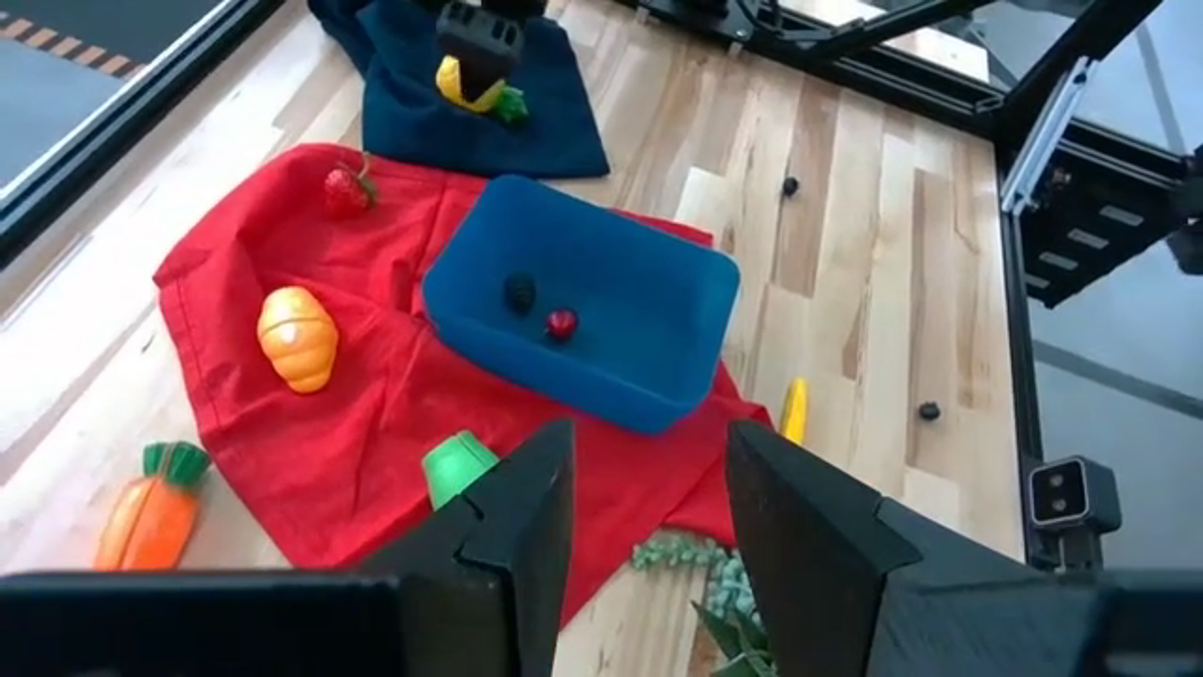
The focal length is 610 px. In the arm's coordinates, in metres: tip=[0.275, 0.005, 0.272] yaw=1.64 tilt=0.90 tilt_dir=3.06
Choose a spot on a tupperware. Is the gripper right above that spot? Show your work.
Tupperware: at (640, 358)
Where the gripper would land: (529, 628)
Offset right in the image ≈ 0.070 m
Offset up in the image ≈ 0.186 m
Image right, in the arm's axes = (cos(yaw), sin(yaw)) = (cos(1.64), sin(1.64)) = (-0.069, 0.998)
Image up, in the arm's axes = (-sin(yaw), cos(yaw)) = (-0.998, -0.069)
Move = offset right * image right + offset up * image up = 0.070 * (-0.069, 0.998) + 0.186 * (-0.998, -0.069) = (-0.190, 0.057) m
New position = tip + move = (0.275, 0.005) + (-0.190, 0.057) = (0.085, 0.062) m
Length of the move = sqrt((-0.190)^2 + 0.057^2) = 0.198 m
Lined up (within 0.02 m)? 0.198 >= 0.02, so no
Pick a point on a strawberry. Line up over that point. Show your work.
Strawberry: at (346, 185)
Where the gripper would land: (529, 628)
Offset right in the image ≈ -0.156 m
Offset up in the image ≈ 0.290 m
Image right, in the arm's axes = (cos(yaw), sin(yaw)) = (cos(1.64), sin(1.64)) = (-0.069, 0.998)
Image up, in the arm's axes = (-sin(yaw), cos(yaw)) = (-0.998, -0.069)
Move = offset right * image right + offset up * image up = -0.156 * (-0.069, 0.998) + 0.290 * (-0.998, -0.069) = (-0.279, -0.176) m
New position = tip + move = (0.275, 0.005) + (-0.279, -0.176) = (-0.004, -0.171) m
Length of the move = sqrt((-0.279)^2 + (-0.176)^2) = 0.330 m
Lined up already (within 0.02 m)? 0.330 >= 0.02, so no
